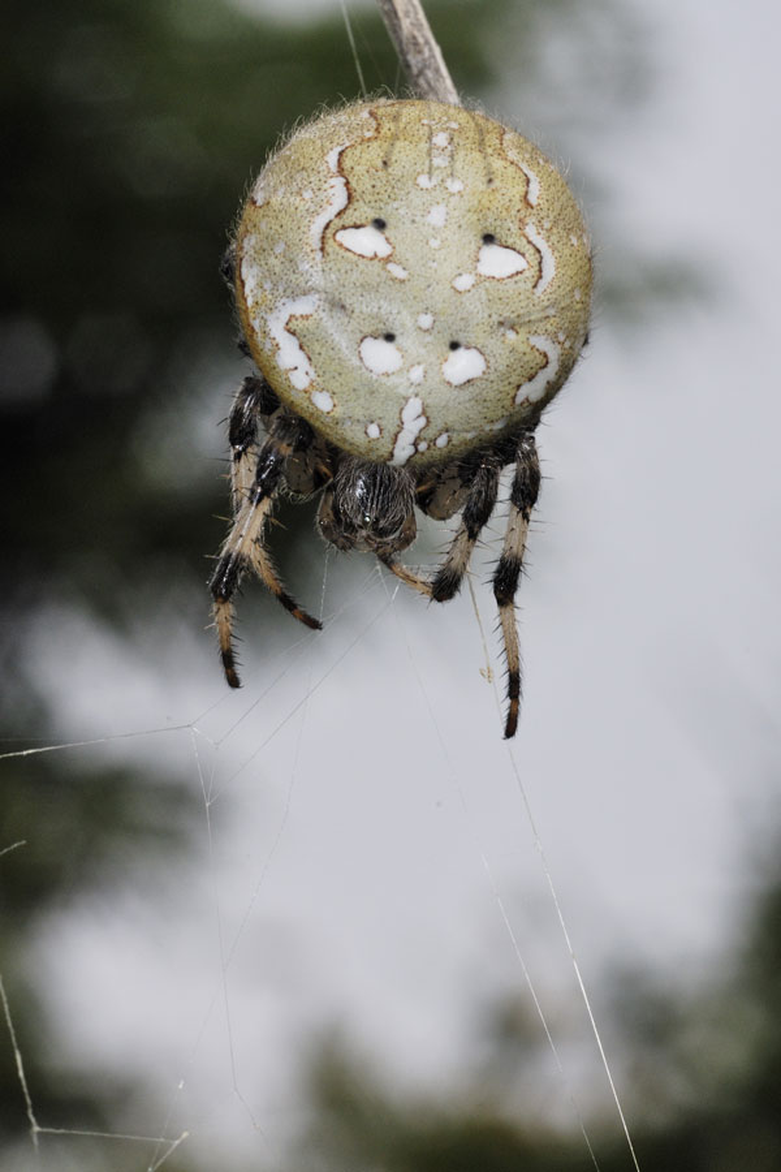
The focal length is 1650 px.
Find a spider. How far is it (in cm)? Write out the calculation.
Position in the image: (398, 345)
Edges: (237, 684), (440, 106)
Span in the image = sqrt((440 - 237)^2 + (684 - 106)^2) = 613 px
True span ≈ 2.0 cm
Distance from the camera = focal length * true span / span in the image = 1650 * 2.0 / 613 = 5.4 cm
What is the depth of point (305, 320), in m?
0.053
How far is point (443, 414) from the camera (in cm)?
5.4
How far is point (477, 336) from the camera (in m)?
0.053
